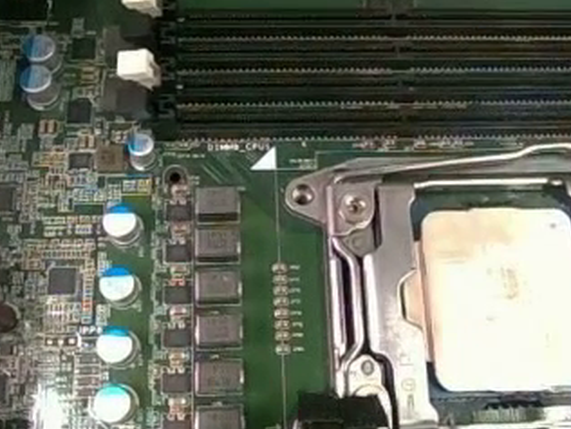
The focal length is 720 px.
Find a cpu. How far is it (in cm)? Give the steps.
Pixel: (510, 299)
Edges: (503, 207), (503, 391)
Span in the image = 391 - 207 = 184 px
True span ≈ 4.4 cm
Distance = focal length × true span / span in the image = 720 × 4.4 / 184 = 17.2 cm
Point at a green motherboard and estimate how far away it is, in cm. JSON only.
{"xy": [46, 252], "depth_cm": 17.7}
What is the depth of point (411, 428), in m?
0.16
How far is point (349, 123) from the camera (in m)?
0.19
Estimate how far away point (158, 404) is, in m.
0.17
